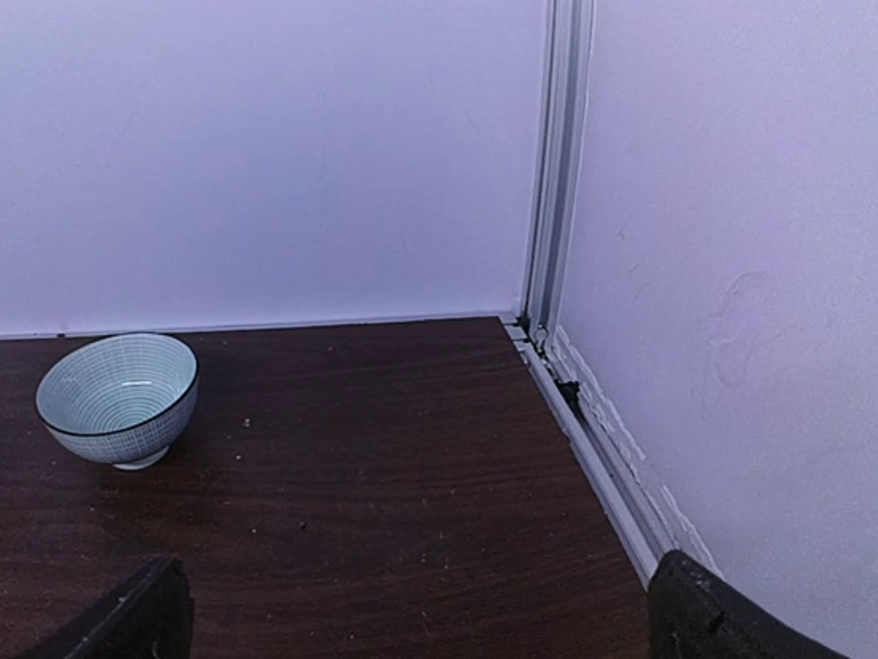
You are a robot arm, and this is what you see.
[request] Which direction and how far sideways to align the fingertips with the blue-white bowl at (115,399)?
[reply] 20.6 centimetres left
[request] How far away from the viewer does the blue-white bowl at (115,399) sit?
[reply] roughly 33.6 centimetres
